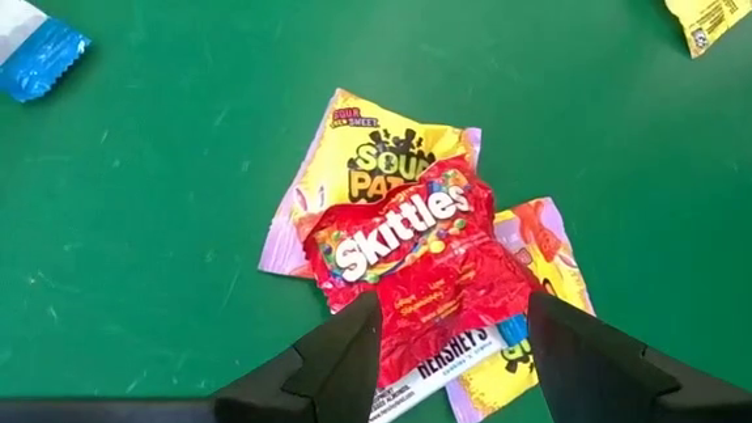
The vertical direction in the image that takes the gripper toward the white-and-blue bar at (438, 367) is down.
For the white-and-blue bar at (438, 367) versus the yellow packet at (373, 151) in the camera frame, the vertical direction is down.
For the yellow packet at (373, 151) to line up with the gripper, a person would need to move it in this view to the right.
